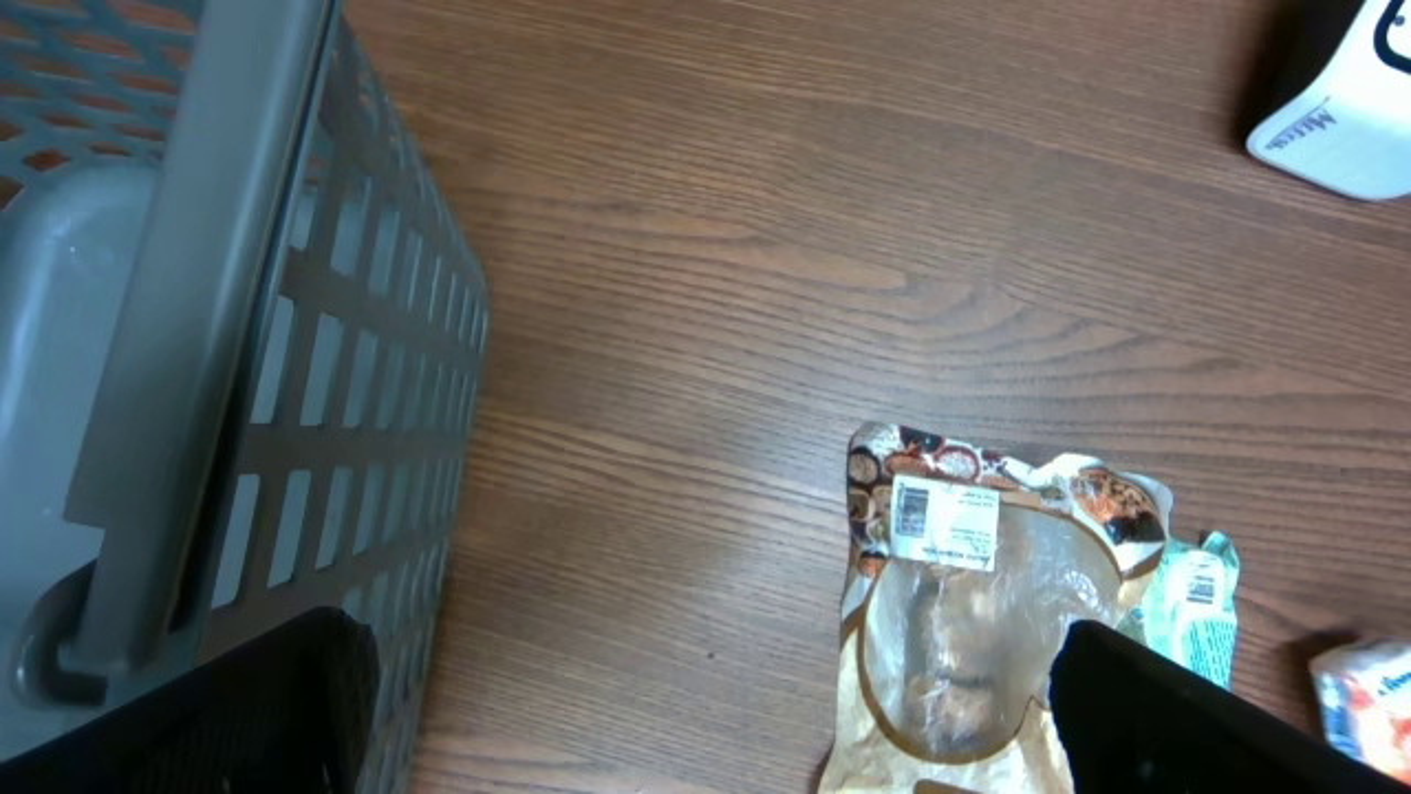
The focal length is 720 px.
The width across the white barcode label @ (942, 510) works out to 48 millimetres.
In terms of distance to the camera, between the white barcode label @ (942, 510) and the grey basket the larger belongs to the white barcode label.
